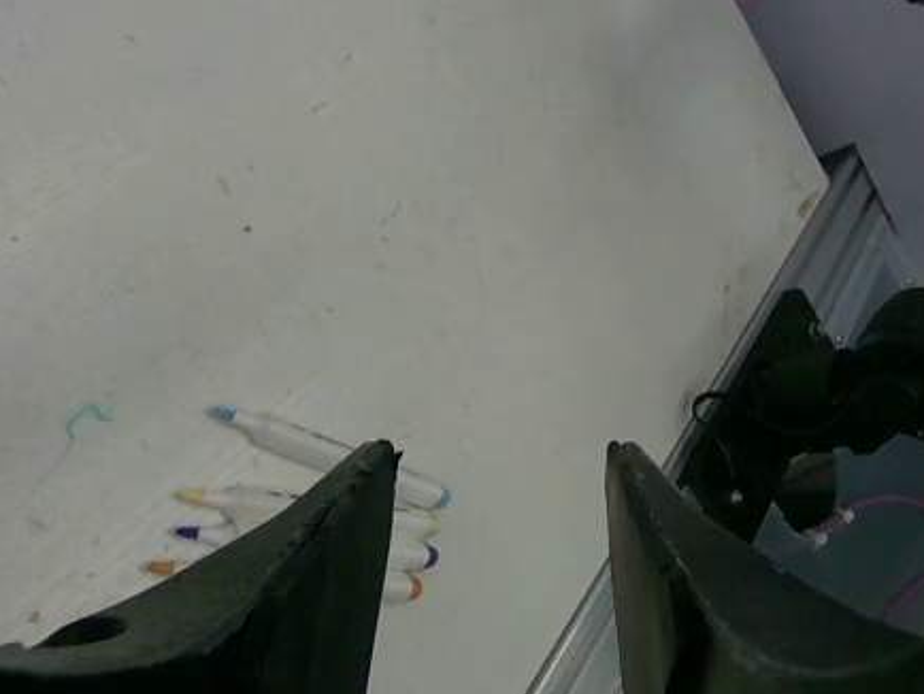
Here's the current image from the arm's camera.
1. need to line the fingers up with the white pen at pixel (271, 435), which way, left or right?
The answer is left.
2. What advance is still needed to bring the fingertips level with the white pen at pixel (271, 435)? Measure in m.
Still 0.101m.
